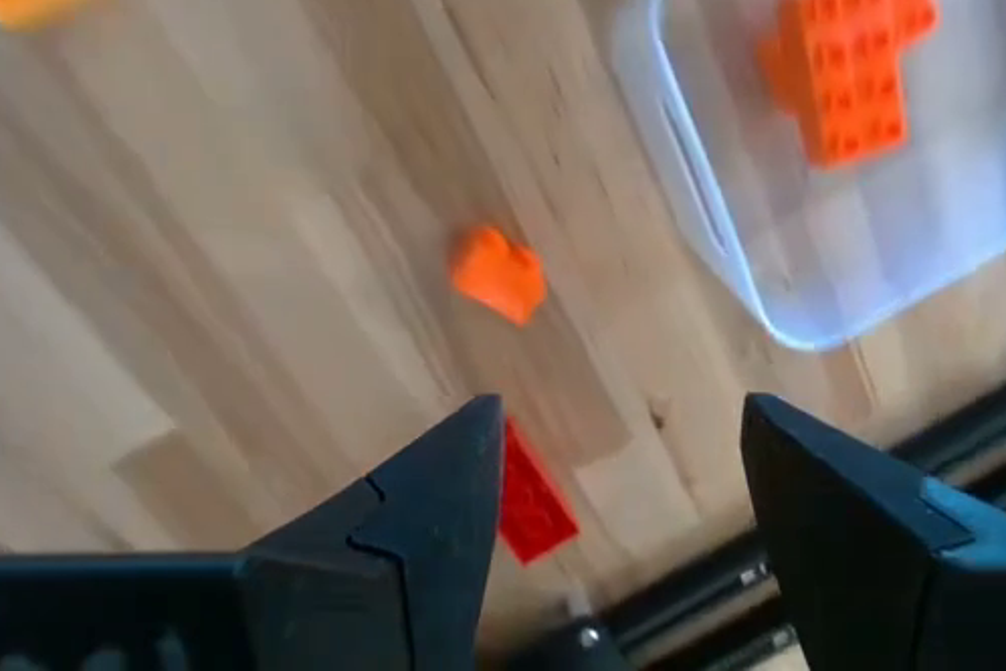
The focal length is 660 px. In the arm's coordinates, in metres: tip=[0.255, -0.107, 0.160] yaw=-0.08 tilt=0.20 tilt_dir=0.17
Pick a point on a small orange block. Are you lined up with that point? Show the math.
Small orange block: pixel (499, 279)
Where the gripper would land: (512, 228)
Error right in the image ~ -0.009 m
Error up in the image ~ -0.014 m
Image right, in the arm's axes = (cos(yaw), sin(yaw)) = (cos(-0.08), sin(-0.08)) = (0.997, -0.080)
Image up, in the arm's axes = (-sin(yaw), cos(yaw)) = (0.080, 0.997)
Move = error right * image right + error up * image up = -0.009 * (0.997, -0.080) + (-0.014) * (0.080, 0.997) = (-0.010, -0.013) m
New position = tip + move = (0.255, -0.107) + (-0.010, -0.013) = (0.245, -0.120) m
Distance to move = sqrt((-0.010)**2 + (-0.013)**2) = 0.016 m
Lined up (within 0.02 m)? 0.016 < 0.02, so yes
